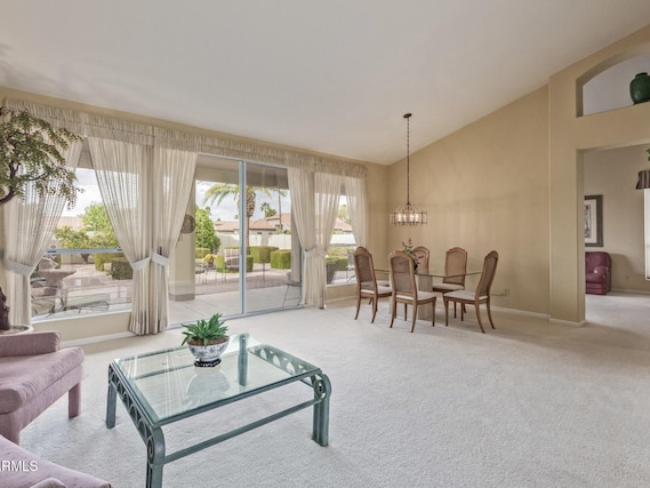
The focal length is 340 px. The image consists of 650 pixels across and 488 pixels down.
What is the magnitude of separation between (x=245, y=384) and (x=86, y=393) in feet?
5.16

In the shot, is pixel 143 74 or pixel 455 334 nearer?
pixel 143 74

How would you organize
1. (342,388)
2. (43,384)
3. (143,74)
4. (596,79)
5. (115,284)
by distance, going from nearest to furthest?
(43,384) < (342,388) < (143,74) < (115,284) < (596,79)

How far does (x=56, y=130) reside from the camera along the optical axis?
3.39 meters

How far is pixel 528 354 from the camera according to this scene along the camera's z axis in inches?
136

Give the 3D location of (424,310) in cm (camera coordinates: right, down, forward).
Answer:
(145, 97, 497)

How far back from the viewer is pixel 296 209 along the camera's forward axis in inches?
221

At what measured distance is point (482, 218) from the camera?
564 centimetres

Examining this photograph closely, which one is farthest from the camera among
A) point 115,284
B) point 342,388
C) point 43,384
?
point 115,284

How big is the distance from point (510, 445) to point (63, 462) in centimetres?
247

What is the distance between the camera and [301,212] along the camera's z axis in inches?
222

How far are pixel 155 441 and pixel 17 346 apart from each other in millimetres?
1495

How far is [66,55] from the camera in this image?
2.98 m

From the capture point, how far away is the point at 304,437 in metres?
2.05

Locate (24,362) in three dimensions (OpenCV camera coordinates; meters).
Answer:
(-1.81, 0.71, 2.03)

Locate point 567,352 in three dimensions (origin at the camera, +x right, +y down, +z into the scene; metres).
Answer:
(2.50, 1.12, 3.53)

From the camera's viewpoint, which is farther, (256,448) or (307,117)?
(307,117)

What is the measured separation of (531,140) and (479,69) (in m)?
1.55

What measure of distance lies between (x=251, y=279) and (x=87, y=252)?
7.07 feet

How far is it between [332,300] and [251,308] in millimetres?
1653

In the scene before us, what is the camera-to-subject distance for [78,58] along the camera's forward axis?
9.97ft

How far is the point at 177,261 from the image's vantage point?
4499 millimetres
